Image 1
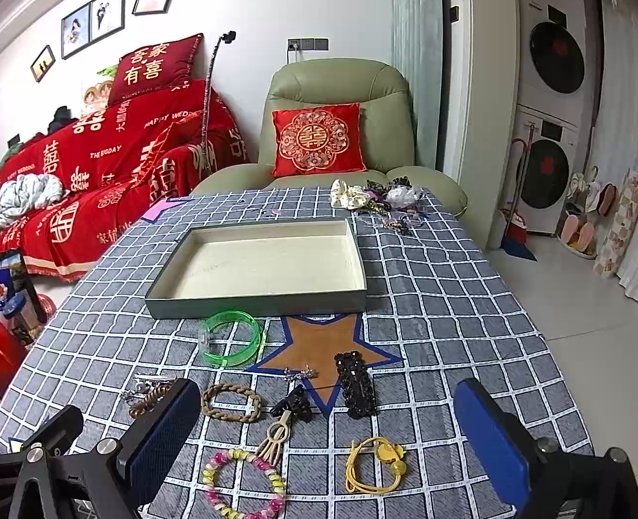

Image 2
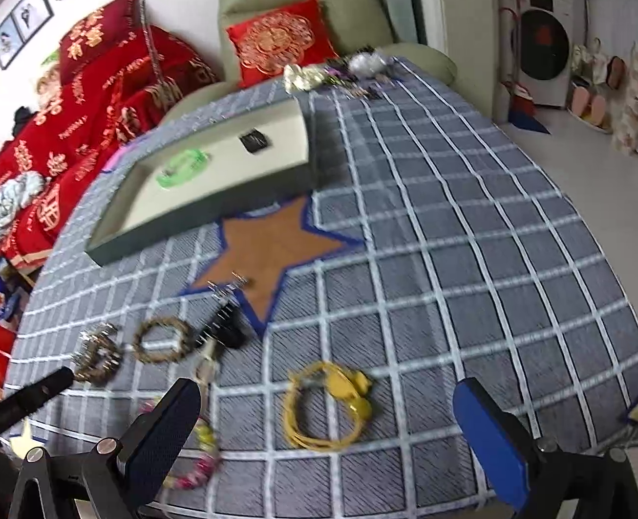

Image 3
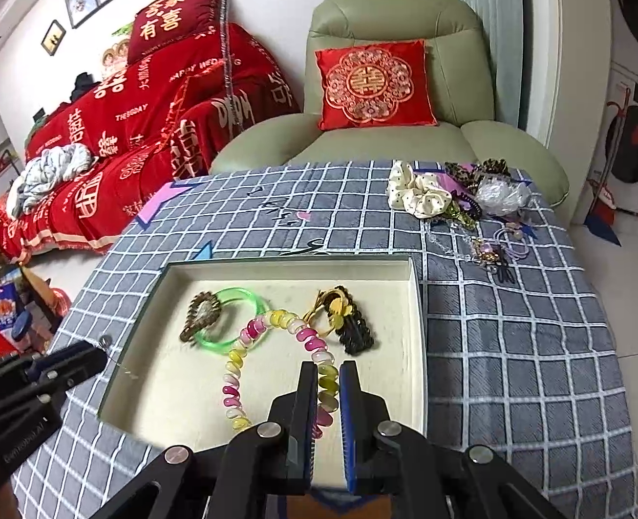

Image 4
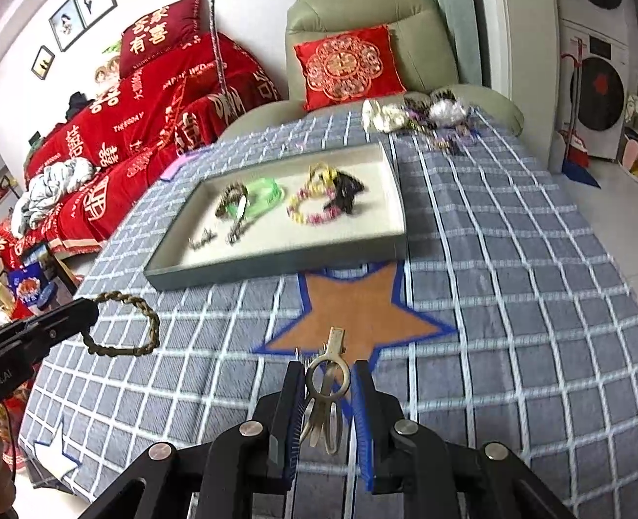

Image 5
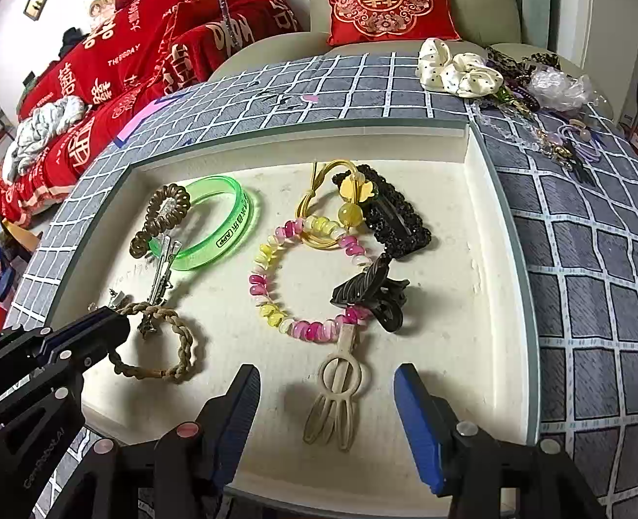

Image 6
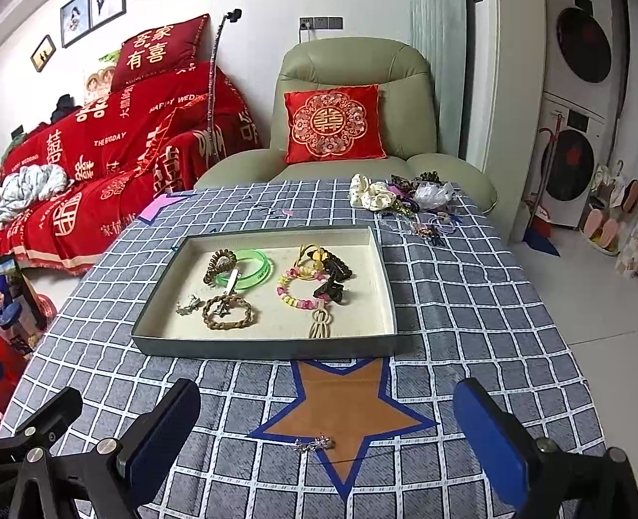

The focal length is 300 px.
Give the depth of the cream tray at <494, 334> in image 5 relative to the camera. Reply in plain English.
Around 12.1 centimeters.

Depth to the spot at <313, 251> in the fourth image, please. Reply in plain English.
Close to 26.7 centimeters.

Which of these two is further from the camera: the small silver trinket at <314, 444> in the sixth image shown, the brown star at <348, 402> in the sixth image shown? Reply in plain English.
The brown star is further.

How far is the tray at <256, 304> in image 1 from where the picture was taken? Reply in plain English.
Roughly 35.2 centimeters from the viewpoint.

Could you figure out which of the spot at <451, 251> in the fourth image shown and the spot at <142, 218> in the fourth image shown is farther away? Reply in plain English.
The spot at <142, 218> in the fourth image shown sits farther back.

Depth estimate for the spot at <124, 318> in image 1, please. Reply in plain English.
Maybe 36.2 centimeters.

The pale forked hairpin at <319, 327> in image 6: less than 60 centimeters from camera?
yep

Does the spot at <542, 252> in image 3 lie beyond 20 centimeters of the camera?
yep

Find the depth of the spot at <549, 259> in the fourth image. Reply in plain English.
Its depth is about 23.0 centimeters.

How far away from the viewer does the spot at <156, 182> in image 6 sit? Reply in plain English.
105.3 centimeters or so.

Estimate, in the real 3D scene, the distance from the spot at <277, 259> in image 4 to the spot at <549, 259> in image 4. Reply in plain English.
Around 26.7 centimeters.

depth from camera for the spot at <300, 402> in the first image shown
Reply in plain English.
Looks like 24.8 centimeters.

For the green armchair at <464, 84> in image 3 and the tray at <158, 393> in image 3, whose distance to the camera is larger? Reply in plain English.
That would be the green armchair.

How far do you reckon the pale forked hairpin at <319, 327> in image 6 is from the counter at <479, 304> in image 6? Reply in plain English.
approx 20.8 centimeters

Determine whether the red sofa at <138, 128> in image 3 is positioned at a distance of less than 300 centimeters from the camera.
yep

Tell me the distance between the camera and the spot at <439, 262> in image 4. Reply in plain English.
Roughly 25.8 centimeters from the viewpoint.

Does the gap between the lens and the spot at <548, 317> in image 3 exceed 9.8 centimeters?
yep

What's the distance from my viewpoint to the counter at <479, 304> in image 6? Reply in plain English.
Close to 34.3 centimeters.

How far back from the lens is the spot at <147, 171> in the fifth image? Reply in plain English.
Estimated at 24.1 centimeters.

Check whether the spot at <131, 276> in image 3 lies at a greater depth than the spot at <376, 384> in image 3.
yep

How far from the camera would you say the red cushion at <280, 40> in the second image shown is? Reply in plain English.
The red cushion at <280, 40> in the second image shown sits about 96.4 centimeters away.

